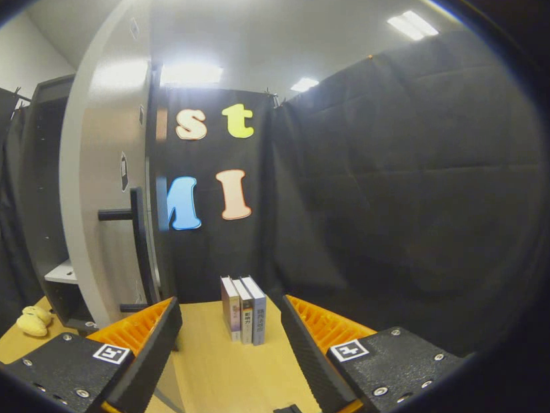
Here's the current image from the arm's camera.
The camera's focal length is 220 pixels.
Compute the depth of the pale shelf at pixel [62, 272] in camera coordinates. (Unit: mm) 352 millimetres
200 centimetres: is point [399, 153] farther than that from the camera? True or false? false
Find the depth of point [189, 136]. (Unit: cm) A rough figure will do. 108 centimetres
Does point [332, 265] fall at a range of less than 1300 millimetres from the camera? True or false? true
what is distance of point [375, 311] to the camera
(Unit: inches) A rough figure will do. 29 inches
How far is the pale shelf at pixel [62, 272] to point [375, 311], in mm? 1098 millimetres
